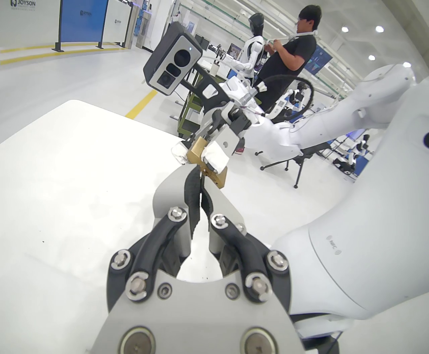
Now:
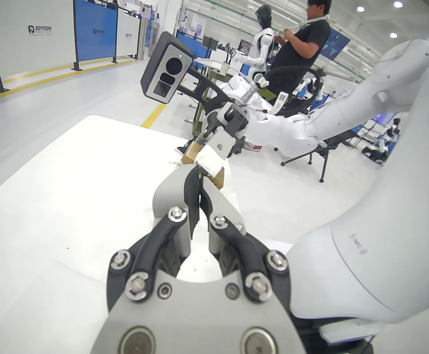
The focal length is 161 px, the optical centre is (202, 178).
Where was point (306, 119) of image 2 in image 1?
[291, 127]
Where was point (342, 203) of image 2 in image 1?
[313, 208]
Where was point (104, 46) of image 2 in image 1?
[90, 30]
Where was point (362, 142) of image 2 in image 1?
[334, 154]
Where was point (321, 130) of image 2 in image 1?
[304, 138]
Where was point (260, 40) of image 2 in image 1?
[251, 46]
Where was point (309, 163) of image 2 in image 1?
[286, 169]
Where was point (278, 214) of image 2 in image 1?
[255, 215]
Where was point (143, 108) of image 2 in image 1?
[128, 99]
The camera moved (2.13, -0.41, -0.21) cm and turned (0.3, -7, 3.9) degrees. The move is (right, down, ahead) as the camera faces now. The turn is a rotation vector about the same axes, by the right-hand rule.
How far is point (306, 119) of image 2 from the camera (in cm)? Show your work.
Match in image 1: (291, 127)
Lens distortion: small
Without the rotation = (291, 127) rotated by (-0.3, 7, -3.9) degrees = (314, 117)
Parallax in x = 314 - 306 = 8 px, too small to triangulate
Estimated depth ≈ 47.3 cm
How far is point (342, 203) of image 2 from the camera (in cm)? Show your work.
Match in image 1: (313, 208)
Lens distortion: too large to triangulate
Estimated depth ≈ 209.2 cm
